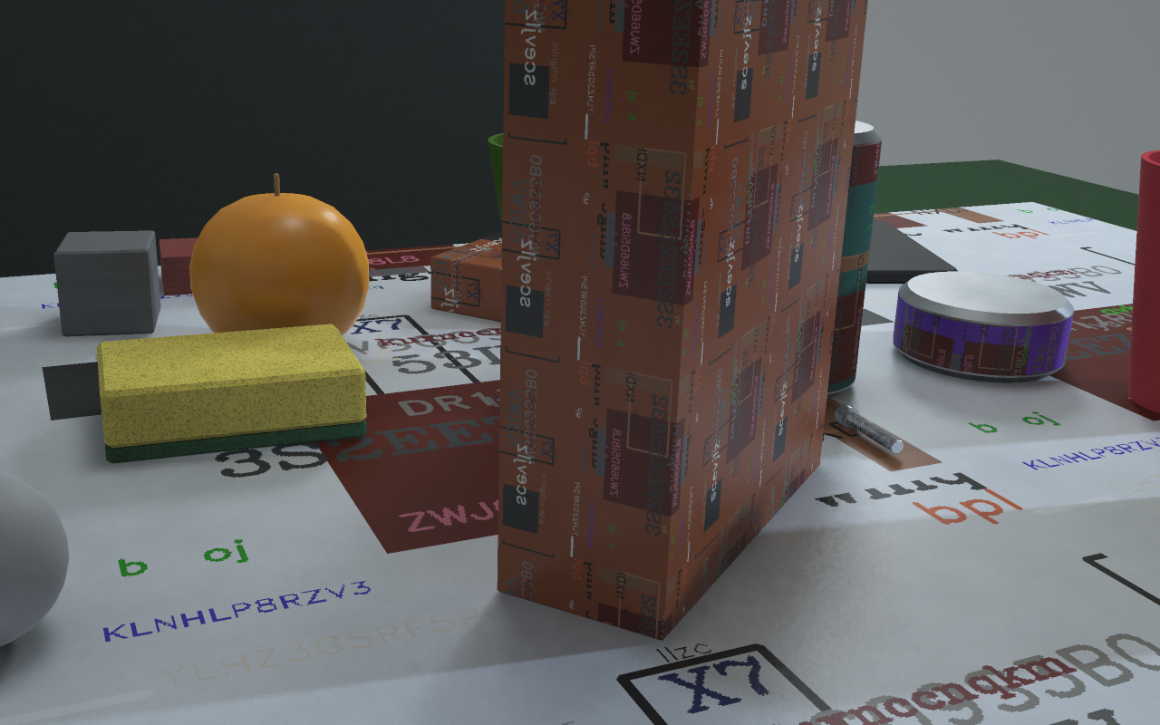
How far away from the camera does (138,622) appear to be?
0.38 metres

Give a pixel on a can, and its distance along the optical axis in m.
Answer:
[982,326], 0.602 m

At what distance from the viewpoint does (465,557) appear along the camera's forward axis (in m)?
0.43

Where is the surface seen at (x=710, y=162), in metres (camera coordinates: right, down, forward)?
(0.036, -0.054, 0.344)

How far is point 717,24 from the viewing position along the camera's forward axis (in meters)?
0.33

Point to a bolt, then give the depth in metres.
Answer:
(866, 428), 0.535 metres

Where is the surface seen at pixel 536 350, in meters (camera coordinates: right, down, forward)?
(-0.013, -0.004, 0.372)

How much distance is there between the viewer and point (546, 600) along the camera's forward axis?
1.301ft

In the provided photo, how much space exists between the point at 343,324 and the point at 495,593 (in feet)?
0.76

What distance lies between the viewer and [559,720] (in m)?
0.34

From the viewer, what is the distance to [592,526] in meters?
0.38

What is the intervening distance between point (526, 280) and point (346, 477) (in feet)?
0.51

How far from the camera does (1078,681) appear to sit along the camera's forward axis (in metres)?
0.37

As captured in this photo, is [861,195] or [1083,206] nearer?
[861,195]

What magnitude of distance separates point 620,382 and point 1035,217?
2.361ft

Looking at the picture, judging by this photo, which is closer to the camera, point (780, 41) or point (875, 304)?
point (780, 41)

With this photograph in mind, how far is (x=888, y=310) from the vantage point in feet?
2.38

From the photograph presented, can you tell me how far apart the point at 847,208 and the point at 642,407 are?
0.23 meters

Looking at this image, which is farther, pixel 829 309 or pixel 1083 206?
pixel 1083 206
